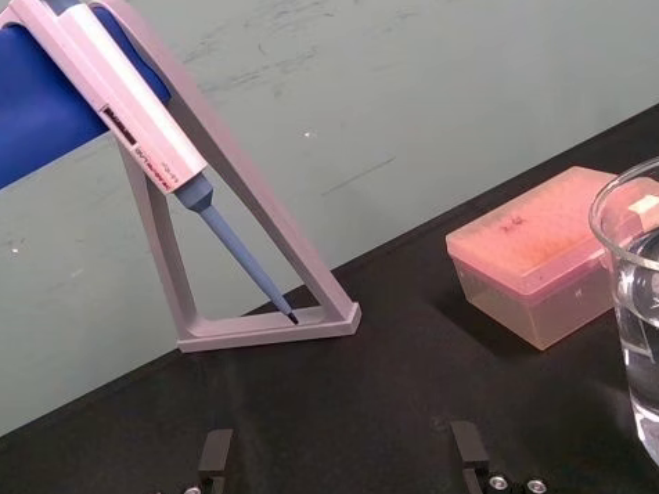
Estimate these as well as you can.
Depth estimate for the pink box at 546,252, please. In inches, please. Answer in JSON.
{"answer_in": 11.4}

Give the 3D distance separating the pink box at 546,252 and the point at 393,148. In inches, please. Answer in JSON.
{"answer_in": 18.9}

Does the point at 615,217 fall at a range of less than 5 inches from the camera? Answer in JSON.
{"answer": false}

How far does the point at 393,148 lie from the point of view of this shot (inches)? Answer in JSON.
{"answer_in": 29.5}

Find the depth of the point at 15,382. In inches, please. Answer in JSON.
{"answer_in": 27.9}

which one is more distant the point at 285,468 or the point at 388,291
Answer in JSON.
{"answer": "point at 388,291"}

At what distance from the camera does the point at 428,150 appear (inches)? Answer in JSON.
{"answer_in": 30.2}

